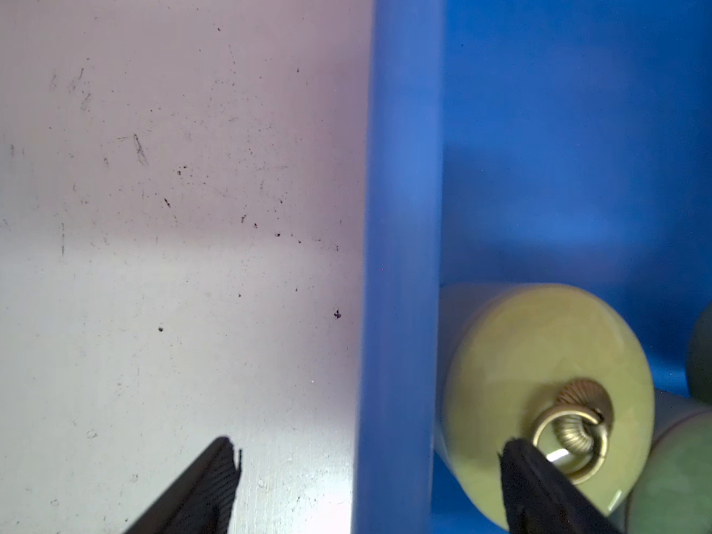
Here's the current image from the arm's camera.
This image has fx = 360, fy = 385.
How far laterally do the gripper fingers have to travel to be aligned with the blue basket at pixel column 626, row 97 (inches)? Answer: Right 6.6 inches.
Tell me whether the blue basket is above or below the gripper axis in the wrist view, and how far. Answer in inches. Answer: Up 2.7 inches.
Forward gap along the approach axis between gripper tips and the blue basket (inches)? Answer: 7.4 inches.
